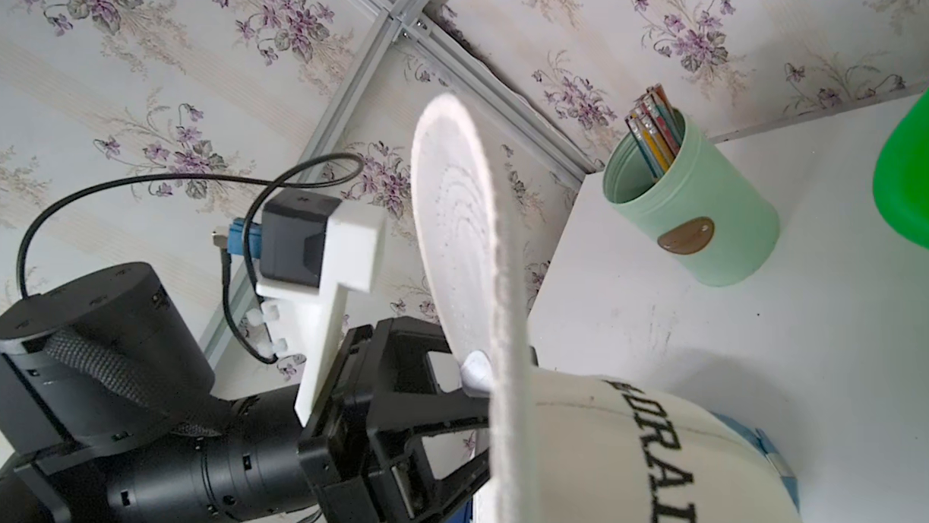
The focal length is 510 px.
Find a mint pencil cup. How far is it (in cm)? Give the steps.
Pixel: (706, 216)
Endpoints: (623, 139), (763, 261)
Size in pixels = √((763 − 623)² + (261 − 139)²) = 186 px
Actual size ≈ 18.1 cm
Distance from the camera = focal length × actual size / size in pixels = 510 × 18.1 / 186 = 49.6 cm
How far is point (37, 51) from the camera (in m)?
0.554
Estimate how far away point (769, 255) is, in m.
0.519
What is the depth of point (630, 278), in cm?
67.3
